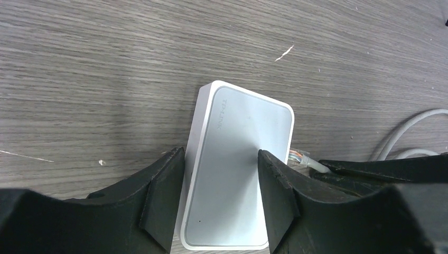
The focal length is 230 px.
sideways move to the white box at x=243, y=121 (meters): right: 0.015
the white box forward offset from fingertips along the gripper's pointing direction (meters): 0.012
